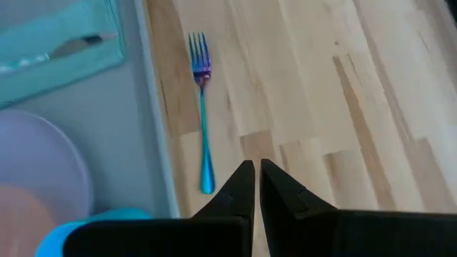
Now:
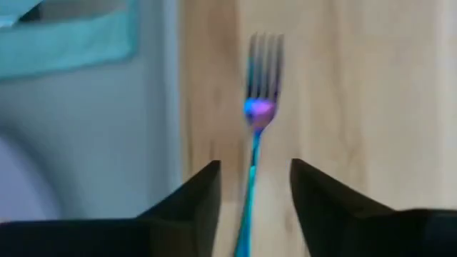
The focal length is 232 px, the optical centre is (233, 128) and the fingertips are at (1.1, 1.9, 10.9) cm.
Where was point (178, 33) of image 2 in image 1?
[149, 40]
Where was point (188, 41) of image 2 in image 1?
[155, 46]
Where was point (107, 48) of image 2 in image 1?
[109, 59]
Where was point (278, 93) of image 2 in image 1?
[210, 65]
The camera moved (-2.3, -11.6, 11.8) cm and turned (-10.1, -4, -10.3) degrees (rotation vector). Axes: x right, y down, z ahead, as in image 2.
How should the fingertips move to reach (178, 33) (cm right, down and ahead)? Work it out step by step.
Same point in image 1: (149, 40)
Lens distortion: small
Without the rotation = (149, 40) rotated by (10.1, 4, 10.3) degrees = (182, -22)
Disparity in y = -22 - 33 = -55 px
Pixels from centre = -22 - 128 = -150 px
Depth = (focal length * move down - pixels from centre * move ahead) / disparity = (232 * (-11.6) - (-150) * 11.8) / (-55) = (-2691.2 - (-1770)) / (-55) = -921.2 / (-55) = 16.7 cm
Right of the camera = (x - centre x) * depth / focal length = (178 - 233) * 16.7 / 232 = -4.0 cm
Down from the camera = (y - centre y) * depth / focal length = (33 - 128) * 16.7 / 232 = -6.8 cm
From the fingertips = (right, down, depth) - fingertips = (-4.0, -6.8, 16.7) - (1.1, 1.9, 10.9) = (-5.1, -8.7, 5.8) cm
Between the fingers? no
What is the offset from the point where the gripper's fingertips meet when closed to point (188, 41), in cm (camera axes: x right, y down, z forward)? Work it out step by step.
Same point in image 1: (155, 46)
Lens distortion: small
Without the rotation = (155, 46) rotated by (10.1, 4, 10.3) degrees = (187, -14)
Disparity in y = -14 - 41 = -55 px
Pixels from centre = -14 - 128 = -142 px
Depth = (focal length * move down - pixels from centre * move ahead) / disparity = (232 * (-11.6) - (-142) * 11.8) / (-55) = (-2691.2 - (-1675.6)) / (-55) = -1015.6 / (-55) = 18.5 cm
Right of the camera = (x - centre x) * depth / focal length = (188 - 233) * 18.5 / 232 = -3.6 cm
Down from the camera = (y - centre y) * depth / focal length = (41 - 128) * 18.5 / 232 = -6.9 cm
From the fingertips = (right, down, depth) - fingertips = (-3.6, -6.9, 18.5) - (1.1, 1.9, 10.9) = (-4.7, -8.8, 7.6) cm
Between the fingers? no
